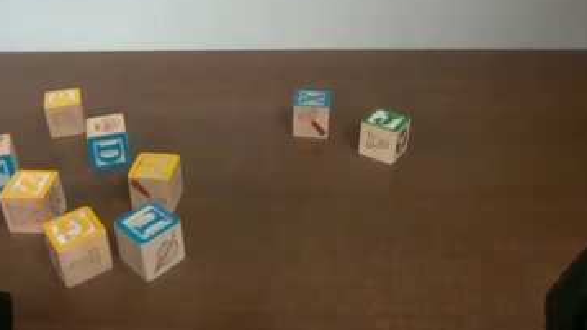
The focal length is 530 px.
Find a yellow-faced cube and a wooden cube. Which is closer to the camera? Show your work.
Yellow-faced cube: at (31, 195), depth: about 34.9 cm
Wooden cube: at (79, 240), depth: about 31.2 cm
Compare the depths: 31.2 < 34.9
Closer: wooden cube
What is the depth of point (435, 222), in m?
0.367
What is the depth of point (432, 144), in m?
0.454
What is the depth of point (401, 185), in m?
0.404
